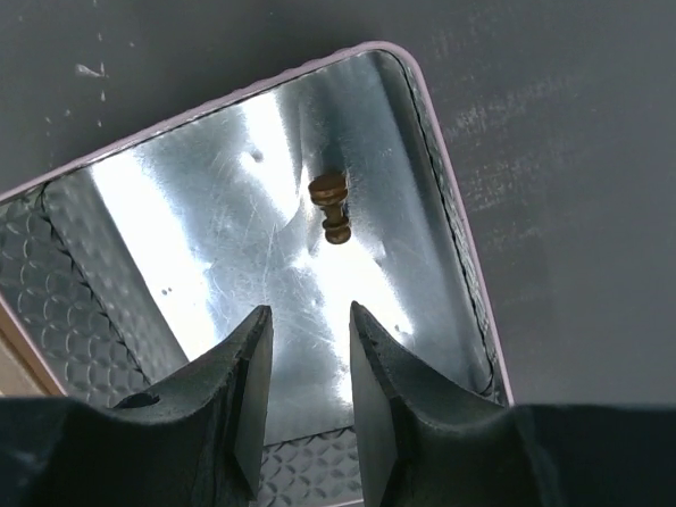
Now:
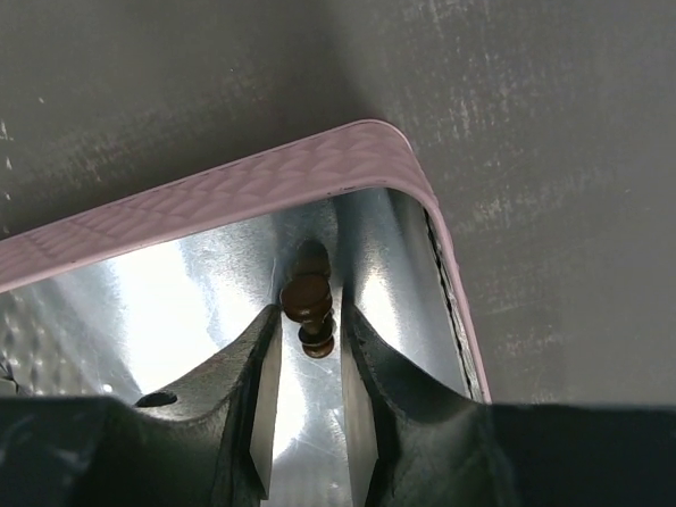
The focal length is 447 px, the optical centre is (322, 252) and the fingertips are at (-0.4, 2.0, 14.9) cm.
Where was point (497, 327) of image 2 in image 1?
[484, 223]
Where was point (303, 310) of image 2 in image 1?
[324, 192]
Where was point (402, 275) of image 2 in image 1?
[402, 167]
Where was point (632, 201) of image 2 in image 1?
[580, 104]
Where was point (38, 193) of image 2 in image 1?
[122, 119]
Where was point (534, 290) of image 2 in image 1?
[511, 186]
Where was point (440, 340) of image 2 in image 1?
[436, 230]
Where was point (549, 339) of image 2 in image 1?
[529, 232]
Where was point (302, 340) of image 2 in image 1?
[325, 227]
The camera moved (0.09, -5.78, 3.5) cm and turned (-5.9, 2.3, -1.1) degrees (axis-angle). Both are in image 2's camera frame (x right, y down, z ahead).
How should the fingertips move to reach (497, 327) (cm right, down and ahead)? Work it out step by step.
Match in image 1: (484, 223)
Lens distortion: small
With the camera's turn undone = (484, 223) rotated by (5.9, -2.3, 1.1) degrees = (467, 180)
Shift in y = 180 - 327 = -147 px
Pixels from centre = 180 - 252 = -72 px
Depth = (focal length * move down - pixels from centre * move ahead) / shift = (447 * (-5.78) - (-72) * 3.5) / (-147) = (-2583.66 - (-252)) / (-147) = -2331.66 / (-147) = 15.9 cm
Right of the camera = (x - centre x) * depth / focal length = (497 - 322) * 15.9 / 447 = 6.2 cm
Down from the camera = (y - centre y) * depth / focal length = (327 - 252) * 15.9 / 447 = 2.7 cm
Offset = (right, down, depth) - fingertips = (6.2, 2.7, 15.9) - (-0.4, 2.0, 14.9) = (6.6, 0.7, 1.0) cm
Between the fingers? no
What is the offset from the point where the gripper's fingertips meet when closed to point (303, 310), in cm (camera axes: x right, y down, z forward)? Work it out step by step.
Match in image 1: (324, 192)
Lens distortion: small
With the camera's turn undone = (324, 192) rotated by (5.9, -2.3, 1.1) degrees = (308, 144)
Shift in y = 144 - 310 = -166 px
Pixels from centre = 144 - 252 = -108 px
Depth = (focal length * move down - pixels from centre * move ahead) / shift = (447 * (-5.78) - (-108) * 3.5) / (-166) = (-2583.66 - (-378)) / (-166) = -2205.66 / (-166) = 13.3 cm
Right of the camera = (x - centre x) * depth / focal length = (303 - 322) * 13.3 / 447 = -0.6 cm
Down from the camera = (y - centre y) * depth / focal length = (310 - 252) * 13.3 / 447 = 1.7 cm
Offset = (right, down, depth) - fingertips = (-0.6, 1.7, 13.3) - (-0.4, 2.0, 14.9) = (-0.2, -0.3, -1.6) cm
Between the fingers? maybe
